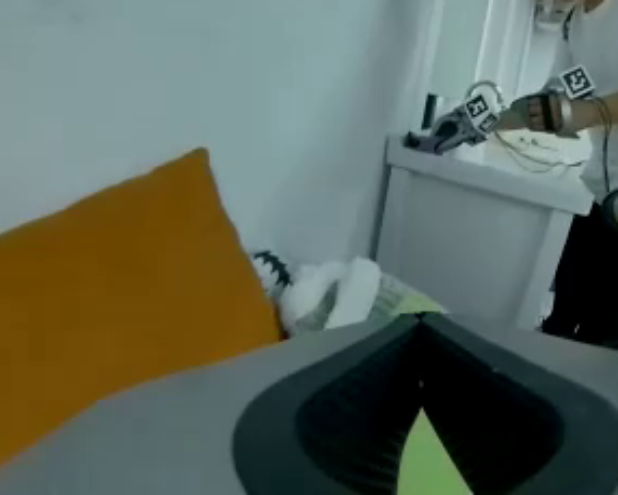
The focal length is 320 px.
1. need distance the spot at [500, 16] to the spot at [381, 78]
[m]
The distance is about 2.088 m.
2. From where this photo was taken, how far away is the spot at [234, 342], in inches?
Estimated at 12.8 in.
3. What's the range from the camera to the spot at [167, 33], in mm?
287 mm from the camera.
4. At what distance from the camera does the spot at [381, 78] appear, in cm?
62.8 cm.
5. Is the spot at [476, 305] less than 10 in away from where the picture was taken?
No.
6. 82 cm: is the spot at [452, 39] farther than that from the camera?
Yes.
